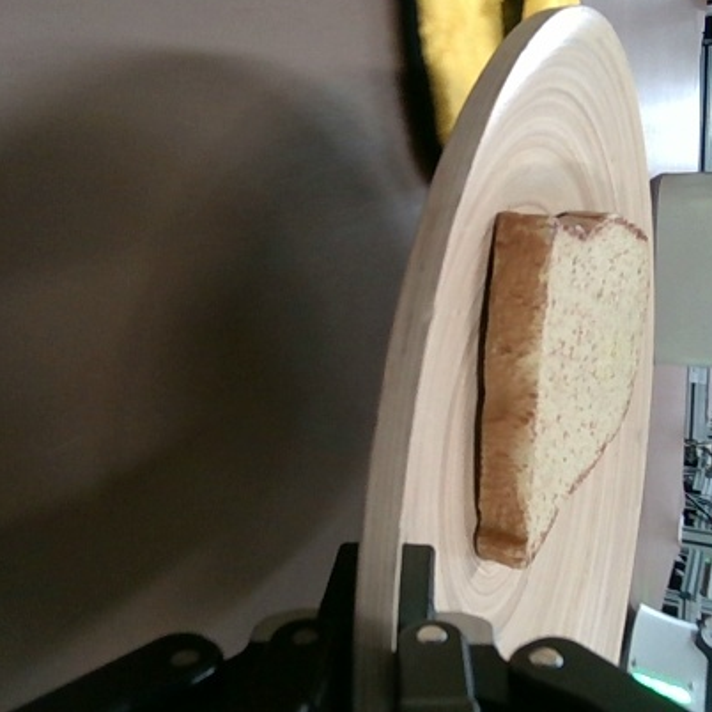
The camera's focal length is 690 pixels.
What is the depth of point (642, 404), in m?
0.354
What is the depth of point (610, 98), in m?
0.247
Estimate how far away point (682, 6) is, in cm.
112.1
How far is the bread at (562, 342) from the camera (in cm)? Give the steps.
Physical size ≈ 11.2 cm
Edges: (540, 548), (577, 212)
Size in pixels = √((577 - 540)² + (548 - 212)²) = 338 px
Distance from the camera = focal length · physical size / size in pixels = 690 · 11.2 / 338 = 22.9 cm
